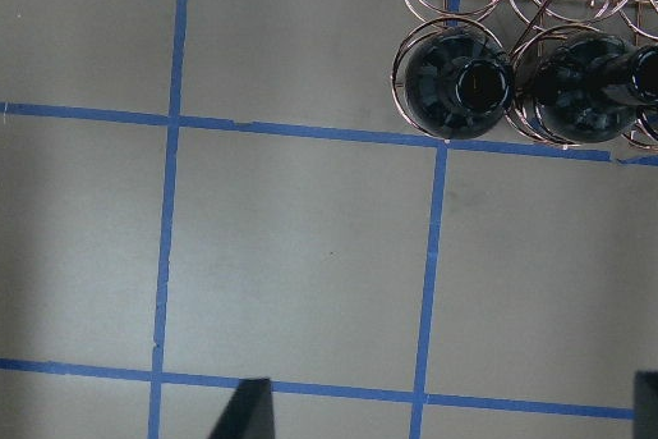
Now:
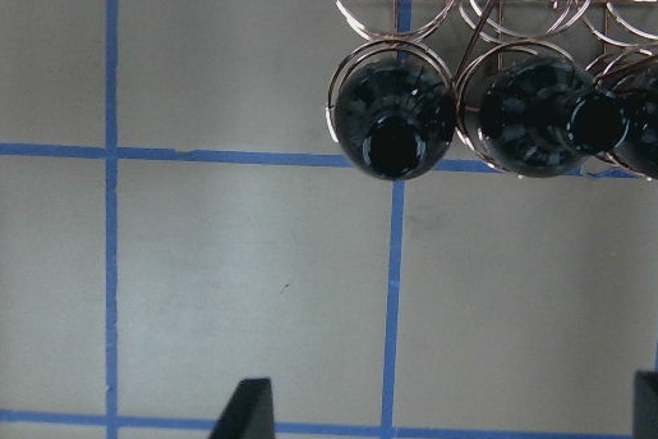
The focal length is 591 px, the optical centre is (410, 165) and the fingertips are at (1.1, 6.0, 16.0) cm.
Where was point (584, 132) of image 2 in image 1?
[646, 82]
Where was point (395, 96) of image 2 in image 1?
[464, 58]
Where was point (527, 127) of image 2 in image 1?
[583, 91]
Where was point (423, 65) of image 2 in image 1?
[486, 36]
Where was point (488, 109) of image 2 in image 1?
[542, 82]
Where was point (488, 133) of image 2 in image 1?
[543, 102]
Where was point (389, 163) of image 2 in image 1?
[475, 103]
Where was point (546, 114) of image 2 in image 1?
[601, 78]
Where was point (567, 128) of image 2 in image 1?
[632, 79]
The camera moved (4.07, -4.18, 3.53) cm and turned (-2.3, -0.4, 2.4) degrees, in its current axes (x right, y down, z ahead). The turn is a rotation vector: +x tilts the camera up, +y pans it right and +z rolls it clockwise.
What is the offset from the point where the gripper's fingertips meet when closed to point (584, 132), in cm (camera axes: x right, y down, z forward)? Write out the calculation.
Same point in image 1: (646, 82)
Lens distortion: small
Without the rotation = (646, 82) rotated by (2.3, 0.4, -2.4) degrees = (648, 47)
Disparity in y = 47 − 132 = -85 px
Pixels from centre = 47 − 165 = -118 px
Depth = (focal length × move down − pixels from centre × move ahead) / disparity = (591 × (-4.18) − (-118) × 3.53) / (-85) = (-2470.38 − (-416.54)) / (-85) = -2053.84 / (-85) = 24.2 cm
Right of the camera = (x − centre x) × depth / focal length = (584 − 410) × 24.2 / 591 = 7.1 cm
Down from the camera = (y − centre y) × depth / focal length = (132 − 165) × 24.2 / 591 = -1.4 cm
Offset = (right, down, depth) − fingertips = (7.1, -1.4, 24.2) − (1.1, 6.0, 16.0) = (6.0, -7.4, 8.2) cm
Between the fingers? no
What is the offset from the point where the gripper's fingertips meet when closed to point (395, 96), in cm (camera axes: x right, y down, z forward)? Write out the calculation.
Same point in image 1: (464, 58)
Lens distortion: small
Without the rotation = (464, 58) rotated by (2.3, 0.4, -2.4) degrees = (464, 31)
Disparity in x = 464 − 395 = 69 px
Pixels from centre = 464 − 410 = 54 px
Depth = (focal length × move right − pixels from centre × move ahead) / disparity = (591 × 4.07 − 54 × 3.53) / 69 = (2405.37 − 190.62) / 69 = 2214.75 / 69 = 32.1 cm
Right of the camera = (x − centre x) × depth / focal length = (395 − 410) × 32.1 / 591 = -0.8 cm
Down from the camera = (y − centre y) × depth / focal length = (96 − 165) × 32.1 / 591 = -3.7 cm
Offset = (right, down, depth) − fingertips = (-0.8, -3.7, 32.1) − (1.1, 6.0, 16.0) = (-1.9, -9.7, 16.1) cm
Between the fingers? no
